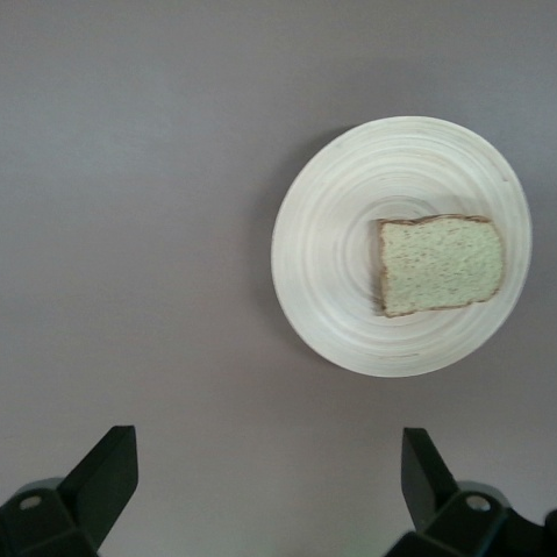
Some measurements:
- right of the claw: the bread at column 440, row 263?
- Yes
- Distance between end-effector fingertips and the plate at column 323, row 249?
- 37.9 centimetres in a straight line.
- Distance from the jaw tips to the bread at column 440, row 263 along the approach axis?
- It's 36.8 centimetres.
